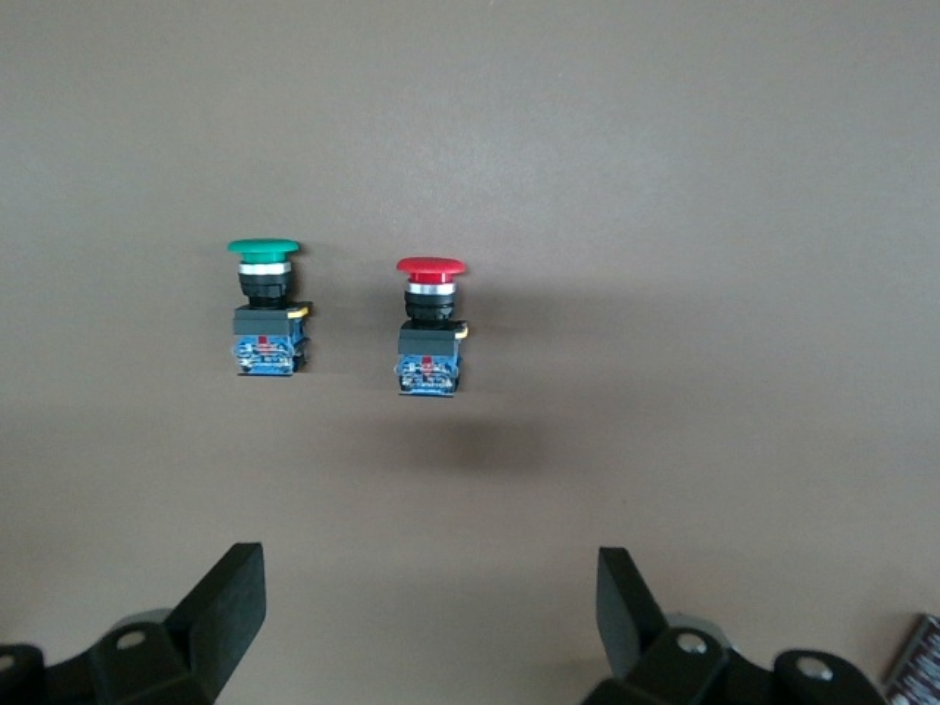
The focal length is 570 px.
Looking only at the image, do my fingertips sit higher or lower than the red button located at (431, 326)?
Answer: lower
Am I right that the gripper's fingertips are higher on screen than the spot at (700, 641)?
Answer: yes
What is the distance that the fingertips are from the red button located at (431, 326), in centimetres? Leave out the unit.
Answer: 18.0
